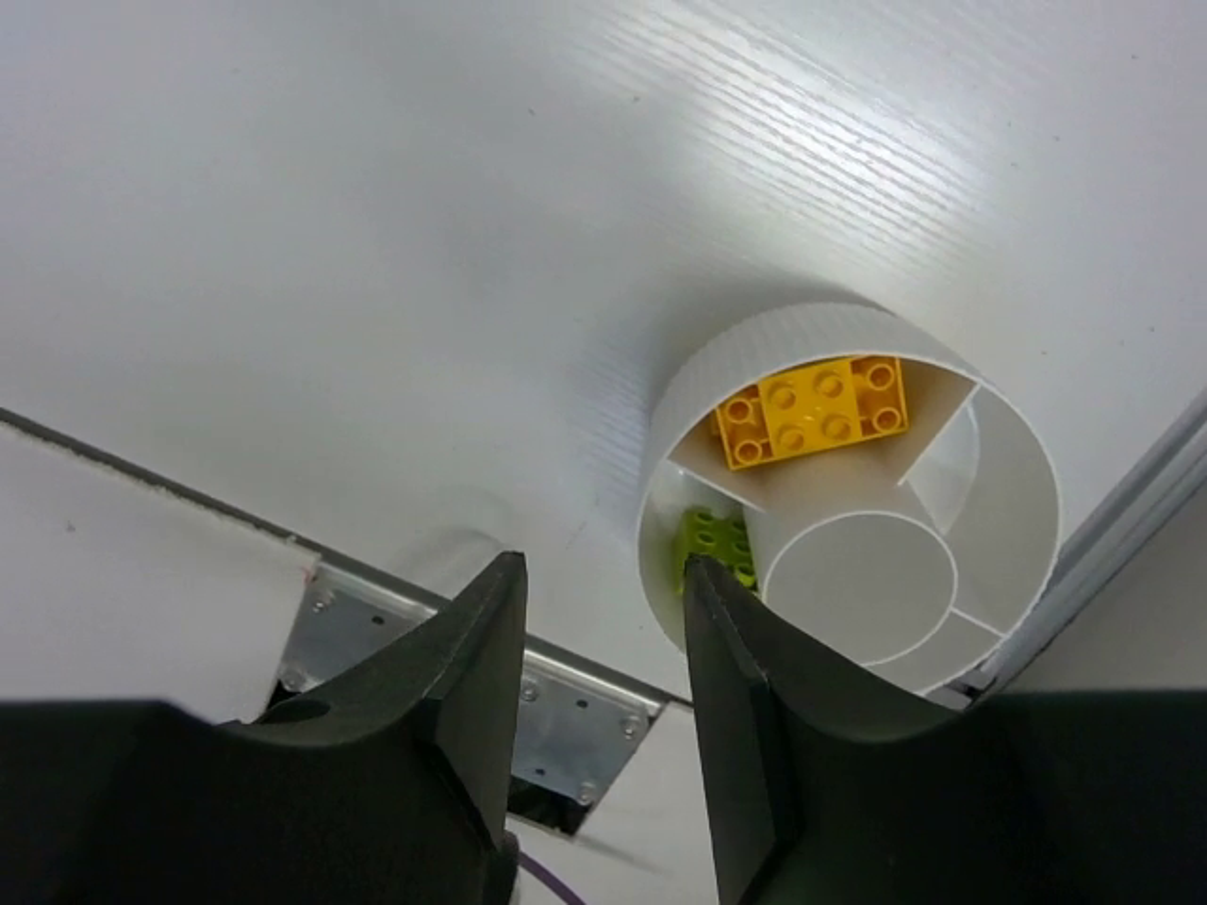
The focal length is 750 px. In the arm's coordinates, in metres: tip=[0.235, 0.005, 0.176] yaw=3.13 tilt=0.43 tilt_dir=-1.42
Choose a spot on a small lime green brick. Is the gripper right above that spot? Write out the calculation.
Small lime green brick: pixel (710, 536)
Spot straight below the gripper: (640, 325)
Gap right in the image: about 0.032 m
Gap up in the image: about -0.079 m
Image right, in the arm's axes = (cos(yaw), sin(yaw)) = (cos(3.13), sin(3.13)) = (-1.000, 0.012)
Image up, in the arm's axes = (-sin(yaw), cos(yaw)) = (-0.012, -1.000)
Move = gap right * image right + gap up * image up = 0.032 * (-1.000, 0.012) + (-0.079) * (-0.012, -1.000) = (-0.031, 0.079) m
Goal = tip + move = (0.235, 0.005) + (-0.031, 0.079) = (0.204, 0.084) m
Length of the move = sqrt((-0.031)^2 + 0.079^2) = 0.085 m
Lined up (within 0.02 m)? 0.085 >= 0.02, so no
